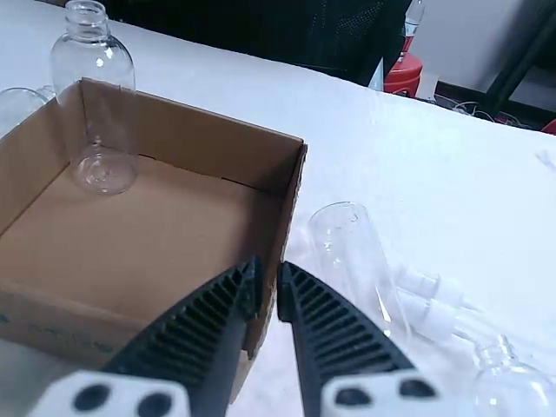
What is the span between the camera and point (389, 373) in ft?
0.264

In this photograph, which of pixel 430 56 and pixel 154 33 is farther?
pixel 430 56

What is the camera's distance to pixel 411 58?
1.341m

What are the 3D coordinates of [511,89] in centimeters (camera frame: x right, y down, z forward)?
(106.9, -56.9, 186.8)

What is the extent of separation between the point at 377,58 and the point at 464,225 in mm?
358

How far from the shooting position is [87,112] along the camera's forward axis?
8.44 inches

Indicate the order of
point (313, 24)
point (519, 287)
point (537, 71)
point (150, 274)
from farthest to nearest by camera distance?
point (537, 71), point (313, 24), point (519, 287), point (150, 274)

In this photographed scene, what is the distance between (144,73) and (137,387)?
345 millimetres

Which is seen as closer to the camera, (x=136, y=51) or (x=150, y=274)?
(x=150, y=274)

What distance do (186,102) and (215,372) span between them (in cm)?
29.7

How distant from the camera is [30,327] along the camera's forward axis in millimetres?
166

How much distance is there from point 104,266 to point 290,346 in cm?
11.2

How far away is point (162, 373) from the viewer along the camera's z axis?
8.4 cm

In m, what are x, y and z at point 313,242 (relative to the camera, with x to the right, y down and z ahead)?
(0.018, 0.023, 0.266)

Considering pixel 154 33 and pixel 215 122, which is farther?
pixel 154 33

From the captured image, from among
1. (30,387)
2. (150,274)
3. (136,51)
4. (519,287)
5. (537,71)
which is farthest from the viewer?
(537,71)

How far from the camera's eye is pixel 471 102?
210.8cm

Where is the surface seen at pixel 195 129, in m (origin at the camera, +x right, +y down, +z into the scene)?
(-0.059, -0.051, 0.254)

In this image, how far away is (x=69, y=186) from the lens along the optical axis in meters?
0.246

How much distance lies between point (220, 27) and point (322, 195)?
0.371 m

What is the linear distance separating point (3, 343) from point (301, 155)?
0.607ft

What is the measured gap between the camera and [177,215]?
25.2 centimetres

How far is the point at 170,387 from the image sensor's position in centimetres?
7.4
